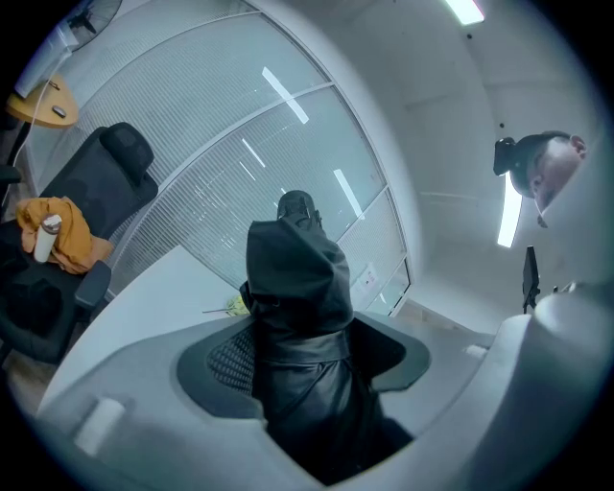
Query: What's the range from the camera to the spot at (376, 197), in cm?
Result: 133.9
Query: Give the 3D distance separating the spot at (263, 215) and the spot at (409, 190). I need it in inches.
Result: 75.2
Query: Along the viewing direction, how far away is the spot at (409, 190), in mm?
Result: 1652
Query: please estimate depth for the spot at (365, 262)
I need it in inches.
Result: 58.1
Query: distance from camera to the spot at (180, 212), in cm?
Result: 66.3
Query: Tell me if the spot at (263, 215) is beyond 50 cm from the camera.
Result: yes
